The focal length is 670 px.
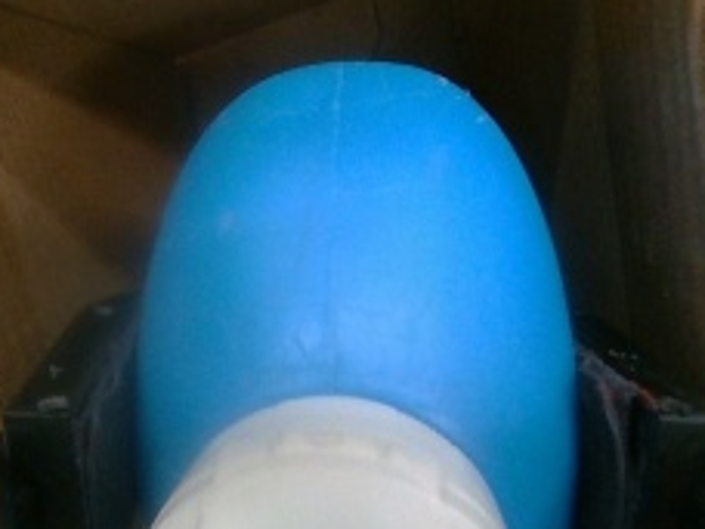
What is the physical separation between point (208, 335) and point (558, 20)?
81mm

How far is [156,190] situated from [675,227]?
13.3cm

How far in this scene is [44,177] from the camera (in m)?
0.12

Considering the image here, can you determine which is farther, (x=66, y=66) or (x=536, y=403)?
(x=66, y=66)

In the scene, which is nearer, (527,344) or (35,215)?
(527,344)

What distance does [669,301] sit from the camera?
7.7 cm

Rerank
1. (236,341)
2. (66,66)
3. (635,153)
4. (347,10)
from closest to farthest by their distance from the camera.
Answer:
(236,341) < (635,153) < (66,66) < (347,10)

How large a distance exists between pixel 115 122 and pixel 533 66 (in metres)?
0.10

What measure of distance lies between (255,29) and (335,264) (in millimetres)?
171

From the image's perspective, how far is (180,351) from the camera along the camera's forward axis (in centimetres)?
7.6

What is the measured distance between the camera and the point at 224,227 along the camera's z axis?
79 mm

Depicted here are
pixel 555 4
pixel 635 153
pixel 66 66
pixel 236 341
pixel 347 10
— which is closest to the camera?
pixel 236 341

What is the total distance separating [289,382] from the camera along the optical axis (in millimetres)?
70

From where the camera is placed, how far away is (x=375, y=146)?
0.08 meters

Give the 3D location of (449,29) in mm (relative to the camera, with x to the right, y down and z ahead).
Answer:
(30, -74, 222)

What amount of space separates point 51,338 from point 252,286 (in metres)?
0.04

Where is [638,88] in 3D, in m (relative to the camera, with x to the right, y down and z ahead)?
(0.034, -0.021, 0.088)

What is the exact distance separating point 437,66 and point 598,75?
0.13m

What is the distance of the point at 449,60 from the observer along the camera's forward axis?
0.23 meters

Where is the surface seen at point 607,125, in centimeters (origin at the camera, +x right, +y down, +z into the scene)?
(3.6, -2.0, 10.1)

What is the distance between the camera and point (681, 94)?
0.08 m

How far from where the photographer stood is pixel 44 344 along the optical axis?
0.10m

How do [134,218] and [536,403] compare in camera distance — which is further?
[134,218]
